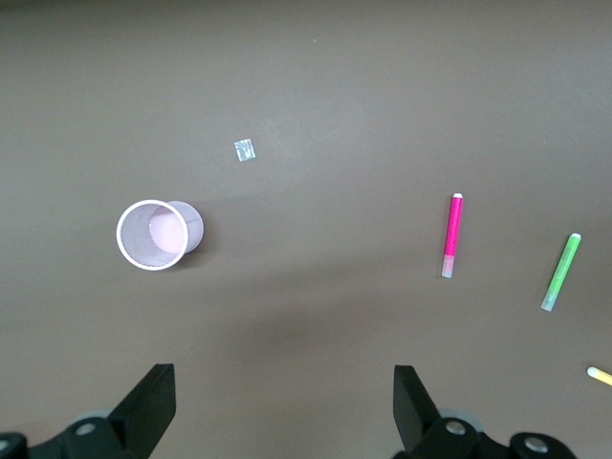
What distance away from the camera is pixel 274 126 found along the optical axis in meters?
0.550

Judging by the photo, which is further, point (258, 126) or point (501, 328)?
point (501, 328)

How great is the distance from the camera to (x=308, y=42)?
0.537 metres

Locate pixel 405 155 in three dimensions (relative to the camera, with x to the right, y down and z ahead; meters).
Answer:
(0.148, -0.119, 0.565)

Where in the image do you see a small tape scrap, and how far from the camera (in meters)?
(245,151), 0.552 meters

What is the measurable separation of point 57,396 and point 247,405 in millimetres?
300

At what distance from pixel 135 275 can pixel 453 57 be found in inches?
23.00

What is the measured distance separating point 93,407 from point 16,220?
0.315 meters

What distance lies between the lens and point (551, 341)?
0.615 metres

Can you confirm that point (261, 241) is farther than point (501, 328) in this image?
No

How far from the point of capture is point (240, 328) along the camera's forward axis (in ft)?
1.920

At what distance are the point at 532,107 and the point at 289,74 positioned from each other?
37.5 centimetres

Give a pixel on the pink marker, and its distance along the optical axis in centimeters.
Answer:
(451,236), 57.4 centimeters

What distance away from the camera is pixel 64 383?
582 mm

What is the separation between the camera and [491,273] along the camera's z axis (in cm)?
59.5

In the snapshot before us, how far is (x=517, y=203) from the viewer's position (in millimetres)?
583

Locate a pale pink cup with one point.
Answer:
[158,234]

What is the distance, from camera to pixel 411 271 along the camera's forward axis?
0.588 m

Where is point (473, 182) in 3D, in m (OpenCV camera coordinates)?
(0.257, -0.080, 0.575)

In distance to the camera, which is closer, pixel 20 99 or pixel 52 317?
pixel 20 99
